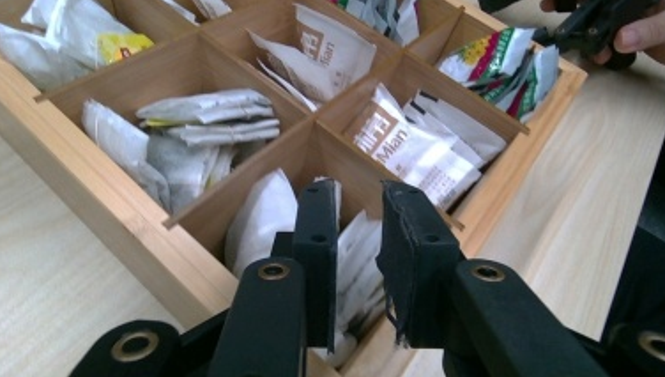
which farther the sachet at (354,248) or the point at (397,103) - the point at (397,103)
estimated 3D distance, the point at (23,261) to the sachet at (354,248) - 15 cm
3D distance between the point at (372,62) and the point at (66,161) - 15 cm
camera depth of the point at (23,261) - 17 cm
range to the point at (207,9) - 21 cm
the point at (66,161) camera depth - 12 cm
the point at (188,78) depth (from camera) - 18 cm
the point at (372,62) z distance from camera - 20 cm
